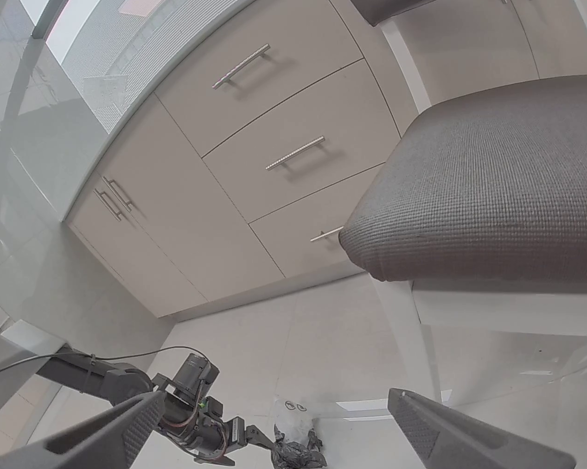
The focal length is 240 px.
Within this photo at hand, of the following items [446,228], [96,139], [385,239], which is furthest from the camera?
[96,139]

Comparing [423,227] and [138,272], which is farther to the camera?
[138,272]

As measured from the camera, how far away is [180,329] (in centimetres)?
107.9

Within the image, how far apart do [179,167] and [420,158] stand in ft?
2.074

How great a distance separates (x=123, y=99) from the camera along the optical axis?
1.041 meters

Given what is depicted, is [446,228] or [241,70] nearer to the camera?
[446,228]

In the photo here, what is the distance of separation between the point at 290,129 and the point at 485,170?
0.490m

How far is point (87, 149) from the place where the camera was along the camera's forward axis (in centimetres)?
102.4

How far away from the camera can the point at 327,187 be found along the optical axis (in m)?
0.600

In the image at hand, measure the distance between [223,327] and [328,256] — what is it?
0.541 metres

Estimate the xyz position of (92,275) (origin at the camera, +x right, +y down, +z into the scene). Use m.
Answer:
(-0.903, 0.153, 0.860)

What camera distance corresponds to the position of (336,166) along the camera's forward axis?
56.9cm

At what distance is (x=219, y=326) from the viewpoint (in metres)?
0.929

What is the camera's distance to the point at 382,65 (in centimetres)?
43.5

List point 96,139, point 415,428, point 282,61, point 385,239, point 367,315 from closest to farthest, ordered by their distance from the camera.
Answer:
point 415,428, point 385,239, point 282,61, point 367,315, point 96,139

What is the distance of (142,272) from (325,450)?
93.5 centimetres

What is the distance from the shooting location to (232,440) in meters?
0.258

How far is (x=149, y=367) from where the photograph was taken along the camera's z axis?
0.915m

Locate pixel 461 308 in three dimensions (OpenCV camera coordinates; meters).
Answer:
(0.107, 0.043, 0.132)

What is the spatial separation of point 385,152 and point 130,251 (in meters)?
0.941

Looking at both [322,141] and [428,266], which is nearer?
[428,266]

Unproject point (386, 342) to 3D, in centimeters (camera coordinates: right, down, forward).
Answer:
(23.0, 25.2, 52.3)

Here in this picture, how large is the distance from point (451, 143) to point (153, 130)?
67.9 centimetres
